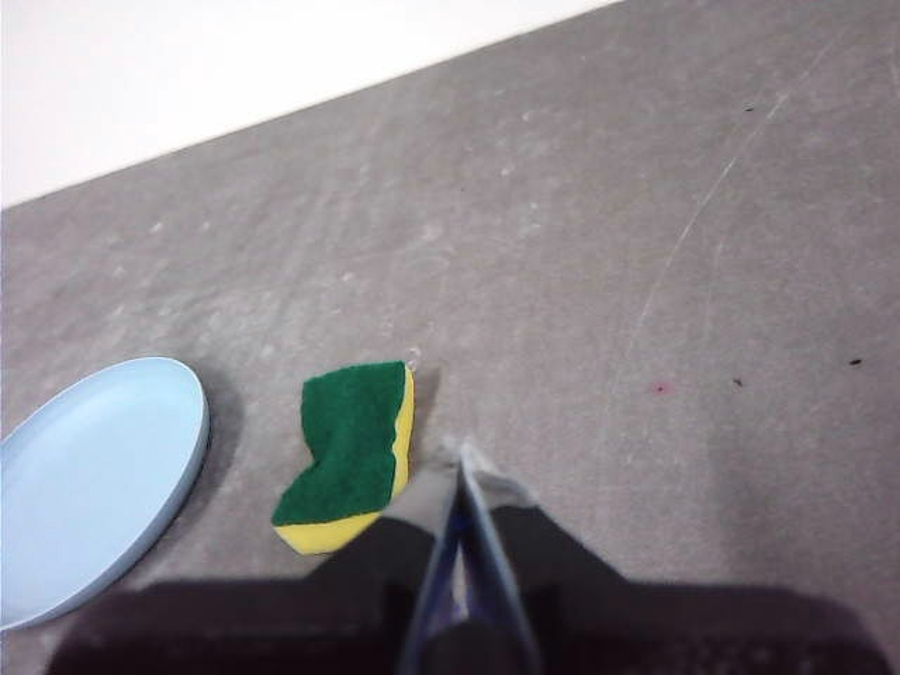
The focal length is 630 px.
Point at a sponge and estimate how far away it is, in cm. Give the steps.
Pixel: (352, 447)
Endpoints: (307, 447), (410, 471)
Span in the image = sqrt((410 - 307)^2 + (471 - 447)^2) = 106 px
Actual span ≈ 6.0 cm
Depth = focal length * actual span / span in the image = 630 * 6.0 / 106 = 35.7 cm
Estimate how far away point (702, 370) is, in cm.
33.1
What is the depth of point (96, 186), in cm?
88.6
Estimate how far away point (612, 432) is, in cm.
32.6
